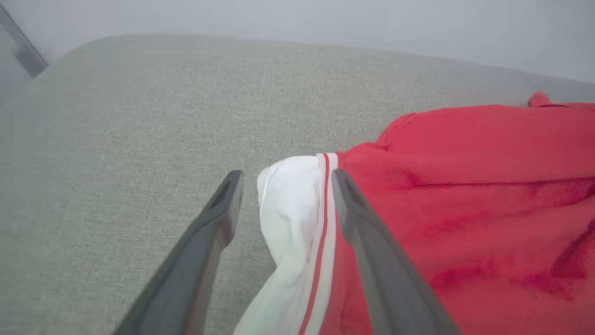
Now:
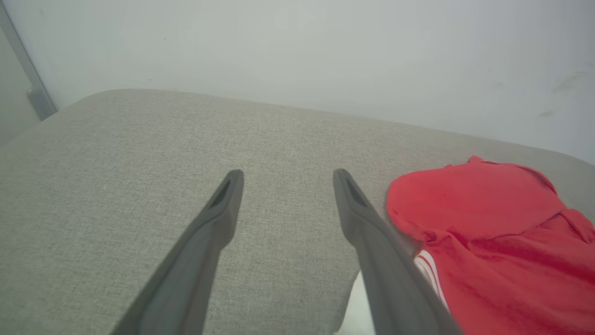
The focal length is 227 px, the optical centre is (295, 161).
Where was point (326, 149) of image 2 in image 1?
[355, 94]
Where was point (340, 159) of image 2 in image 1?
[373, 107]
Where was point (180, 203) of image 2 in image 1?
[191, 171]
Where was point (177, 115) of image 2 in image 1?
[174, 63]
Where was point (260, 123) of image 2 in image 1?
[272, 66]
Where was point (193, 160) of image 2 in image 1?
[199, 118]
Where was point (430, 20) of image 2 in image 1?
out of view
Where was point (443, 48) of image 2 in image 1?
out of view
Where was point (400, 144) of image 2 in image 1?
[444, 84]
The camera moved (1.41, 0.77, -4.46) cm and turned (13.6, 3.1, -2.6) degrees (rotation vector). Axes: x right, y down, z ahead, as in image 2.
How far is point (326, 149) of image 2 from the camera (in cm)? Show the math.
Same point in image 1: (355, 94)
Lens distortion: small
Corrected for the turn = (355, 94) rotated by (-13.6, -3.1, 2.6) degrees = (342, 153)
Parallax in x = 342 - 326 = 16 px
Pixels from centre = 342 - 295 = 47 px
Depth = (focal length * move right - pixels from centre * move ahead) / parallax = (227 * 1.41 - 47 * (-4.46)) / 16 = (320.07 - (-209.62)) / 16 = 529.69 / 16 = 33.1 cm
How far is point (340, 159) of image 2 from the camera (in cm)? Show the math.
Same point in image 1: (373, 107)
Lens distortion: small
Corrected for the turn = (373, 107) rotated by (-13.6, -3.1, 2.6) degrees = (359, 165)
Parallax in x = 359 - 340 = 19 px
Pixels from centre = 359 - 295 = 64 px
Depth = (focal length * move right - pixels from centre * move ahead) / parallax = (227 * 1.41 - 64 * (-4.46)) / 19 = (320.07 - (-285.44)) / 19 = 605.51 / 19 = 31.9 cm
